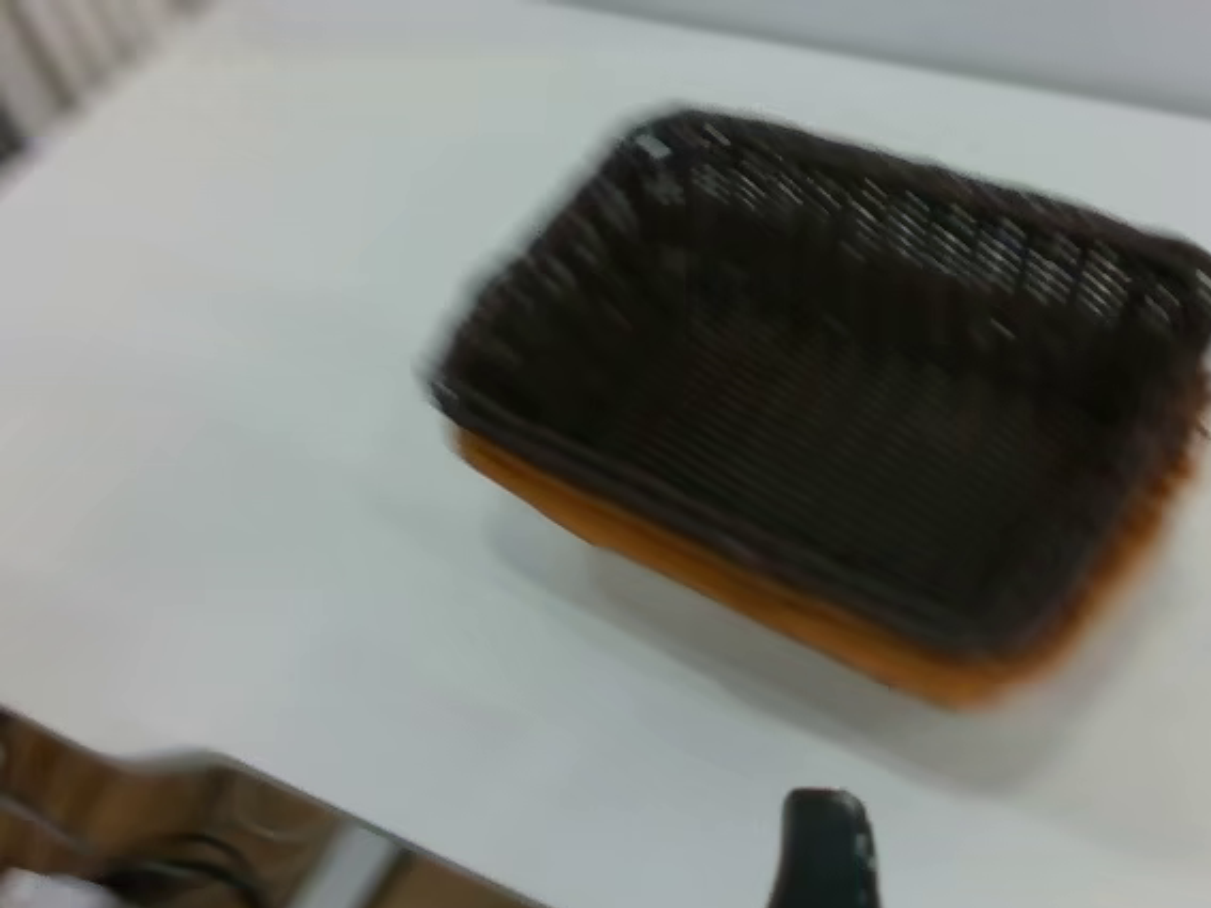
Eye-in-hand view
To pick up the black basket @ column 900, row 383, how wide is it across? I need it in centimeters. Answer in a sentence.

My estimate is 30.3 centimetres.

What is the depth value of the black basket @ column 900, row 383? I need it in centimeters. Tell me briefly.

Approximately 66.0 centimetres.

